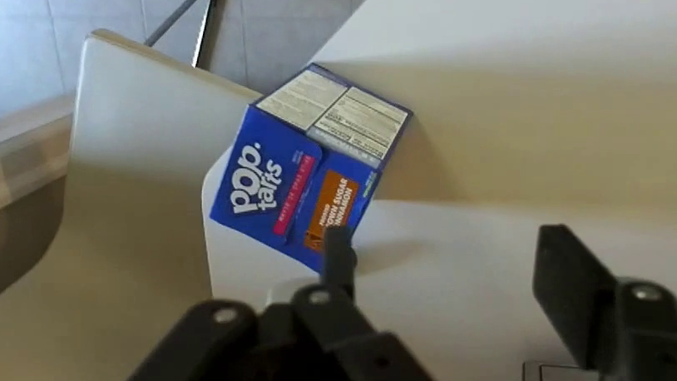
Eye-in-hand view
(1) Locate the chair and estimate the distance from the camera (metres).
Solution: (150, 217), 0.933m
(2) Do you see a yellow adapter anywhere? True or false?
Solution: false
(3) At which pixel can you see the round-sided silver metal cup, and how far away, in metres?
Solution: I can't spot any round-sided silver metal cup.
